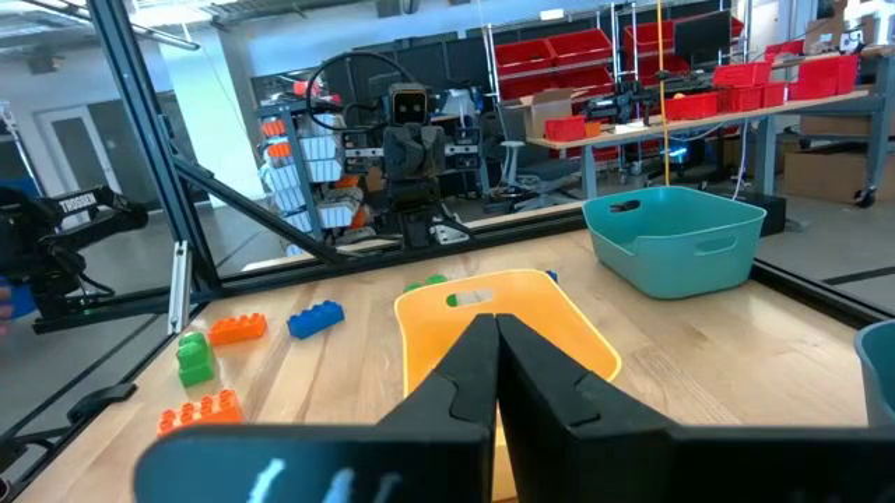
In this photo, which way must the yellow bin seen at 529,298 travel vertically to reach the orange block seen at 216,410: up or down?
down

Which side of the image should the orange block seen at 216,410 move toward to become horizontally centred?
right

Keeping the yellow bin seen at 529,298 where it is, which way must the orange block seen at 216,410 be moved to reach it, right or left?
right

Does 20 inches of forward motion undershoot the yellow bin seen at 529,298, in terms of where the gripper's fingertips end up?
no

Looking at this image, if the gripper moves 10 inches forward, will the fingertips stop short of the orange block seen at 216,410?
no

